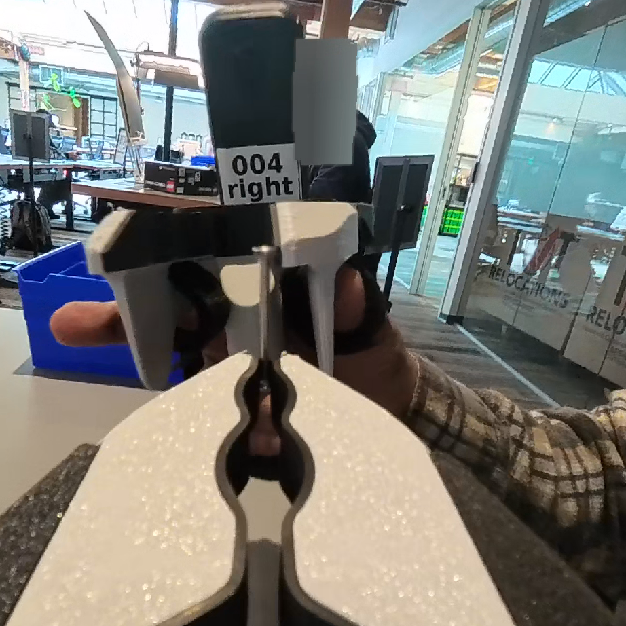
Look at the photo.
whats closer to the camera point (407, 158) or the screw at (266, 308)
That would be the screw at (266, 308).
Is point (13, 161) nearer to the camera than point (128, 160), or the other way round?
Point (13, 161) is closer.
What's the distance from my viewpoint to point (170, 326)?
It's about 20.0 cm away.
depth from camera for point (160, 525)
About 7.4 cm from the camera.
